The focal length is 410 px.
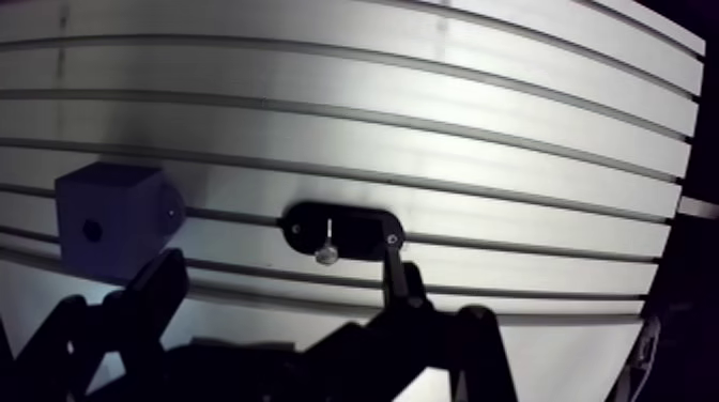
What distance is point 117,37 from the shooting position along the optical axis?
29.6 cm

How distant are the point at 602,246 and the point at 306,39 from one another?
36.0 centimetres

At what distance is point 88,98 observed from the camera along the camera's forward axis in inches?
12.10

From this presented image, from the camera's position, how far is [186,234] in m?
0.352

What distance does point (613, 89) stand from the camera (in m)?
0.332

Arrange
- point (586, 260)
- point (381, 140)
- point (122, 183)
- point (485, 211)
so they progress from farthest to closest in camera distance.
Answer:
point (586, 260) → point (485, 211) → point (381, 140) → point (122, 183)

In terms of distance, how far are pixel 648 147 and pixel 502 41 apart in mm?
206

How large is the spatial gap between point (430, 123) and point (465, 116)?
3.1 centimetres

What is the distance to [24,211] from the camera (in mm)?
331

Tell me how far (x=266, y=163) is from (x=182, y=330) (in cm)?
18.8

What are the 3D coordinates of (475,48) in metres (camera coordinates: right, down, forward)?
(0.102, -0.138, 0.317)

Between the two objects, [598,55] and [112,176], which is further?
[598,55]

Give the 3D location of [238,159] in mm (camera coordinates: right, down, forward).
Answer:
(-100, -45, 339)

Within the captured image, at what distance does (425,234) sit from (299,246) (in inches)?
4.47

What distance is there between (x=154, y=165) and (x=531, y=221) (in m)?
0.350

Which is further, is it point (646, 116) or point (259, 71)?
point (646, 116)

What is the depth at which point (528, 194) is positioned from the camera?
14.15 inches

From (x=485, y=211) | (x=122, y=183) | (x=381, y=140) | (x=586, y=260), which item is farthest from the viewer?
(x=586, y=260)

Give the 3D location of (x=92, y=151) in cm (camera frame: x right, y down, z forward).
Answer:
(-24.6, -5.7, 32.4)

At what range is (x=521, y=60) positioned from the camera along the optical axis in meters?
0.321

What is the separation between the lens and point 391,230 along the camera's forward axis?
0.342 m

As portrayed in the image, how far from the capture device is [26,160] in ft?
1.035

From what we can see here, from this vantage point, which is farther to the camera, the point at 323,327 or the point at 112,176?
the point at 323,327
